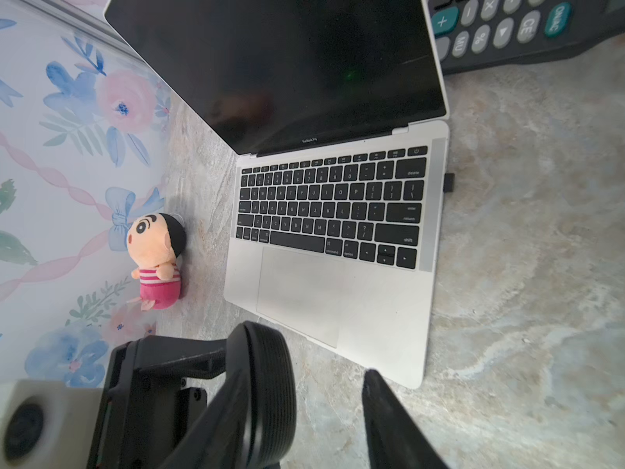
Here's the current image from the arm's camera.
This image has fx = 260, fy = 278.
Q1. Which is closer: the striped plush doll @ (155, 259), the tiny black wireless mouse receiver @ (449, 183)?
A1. The tiny black wireless mouse receiver

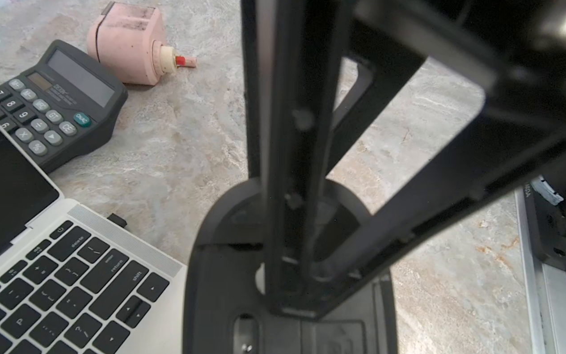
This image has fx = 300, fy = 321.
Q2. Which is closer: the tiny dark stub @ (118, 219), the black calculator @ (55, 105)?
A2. The tiny dark stub

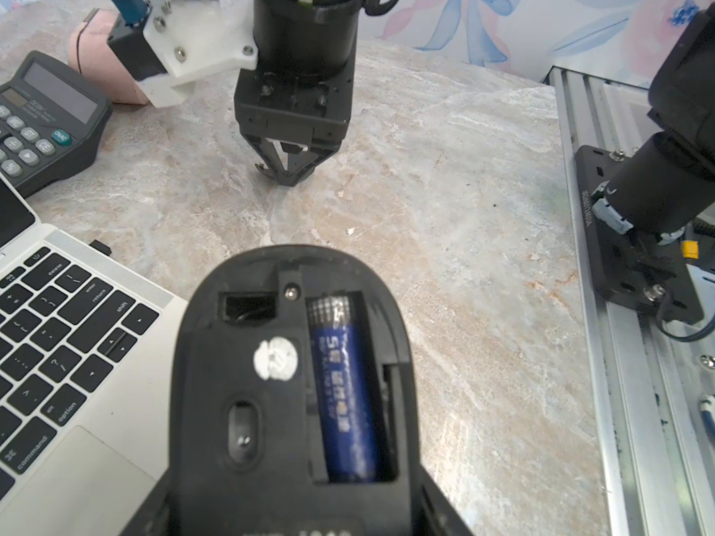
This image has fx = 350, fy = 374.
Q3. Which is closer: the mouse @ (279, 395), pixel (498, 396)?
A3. The mouse @ (279, 395)

